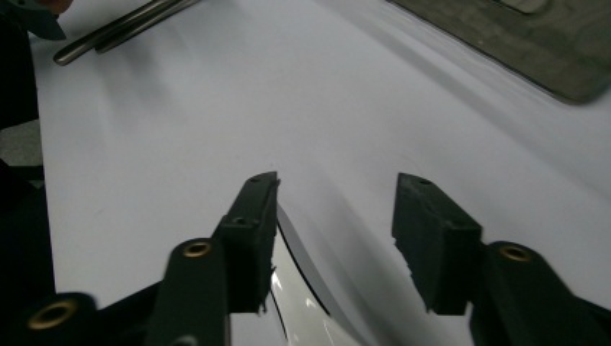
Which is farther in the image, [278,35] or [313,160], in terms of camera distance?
[278,35]

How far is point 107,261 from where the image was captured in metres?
0.168

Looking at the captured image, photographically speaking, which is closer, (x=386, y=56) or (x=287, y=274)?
(x=287, y=274)

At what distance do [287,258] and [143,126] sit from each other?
0.482 feet

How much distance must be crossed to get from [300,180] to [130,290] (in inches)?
3.96

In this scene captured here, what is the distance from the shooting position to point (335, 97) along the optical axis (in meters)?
0.186

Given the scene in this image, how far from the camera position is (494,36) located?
0.158 m

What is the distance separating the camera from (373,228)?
0.464 feet

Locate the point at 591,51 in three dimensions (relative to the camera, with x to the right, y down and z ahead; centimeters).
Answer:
(11.6, -4.9, 12.6)

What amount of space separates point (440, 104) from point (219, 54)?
0.163m

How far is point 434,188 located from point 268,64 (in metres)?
0.165

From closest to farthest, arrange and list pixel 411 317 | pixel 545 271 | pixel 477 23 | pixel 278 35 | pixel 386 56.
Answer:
1. pixel 545 271
2. pixel 411 317
3. pixel 477 23
4. pixel 386 56
5. pixel 278 35

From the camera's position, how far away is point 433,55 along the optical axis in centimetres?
18.3

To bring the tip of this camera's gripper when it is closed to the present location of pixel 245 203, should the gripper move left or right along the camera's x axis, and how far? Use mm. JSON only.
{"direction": "left", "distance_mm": 24}

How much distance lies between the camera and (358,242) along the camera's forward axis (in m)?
0.140

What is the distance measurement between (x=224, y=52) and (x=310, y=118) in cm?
10.3

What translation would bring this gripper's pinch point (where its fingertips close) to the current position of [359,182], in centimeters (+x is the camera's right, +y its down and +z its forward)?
(1.8, -0.2, 4.2)

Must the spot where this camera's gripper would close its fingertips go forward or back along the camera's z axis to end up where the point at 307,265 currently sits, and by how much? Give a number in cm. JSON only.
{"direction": "forward", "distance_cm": 2.8}

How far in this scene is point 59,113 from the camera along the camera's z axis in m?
0.250

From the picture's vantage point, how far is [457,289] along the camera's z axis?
0.233 ft

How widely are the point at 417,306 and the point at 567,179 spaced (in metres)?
0.083

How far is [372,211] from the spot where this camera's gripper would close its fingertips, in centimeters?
4.2

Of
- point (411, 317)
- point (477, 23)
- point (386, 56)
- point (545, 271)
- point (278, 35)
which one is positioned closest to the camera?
point (545, 271)

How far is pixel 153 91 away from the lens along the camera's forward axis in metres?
0.234

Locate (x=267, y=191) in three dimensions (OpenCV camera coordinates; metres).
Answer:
(-0.011, 0.005, 0.087)

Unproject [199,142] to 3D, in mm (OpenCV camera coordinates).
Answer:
(-66, -19, 196)

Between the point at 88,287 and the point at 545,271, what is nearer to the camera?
the point at 545,271
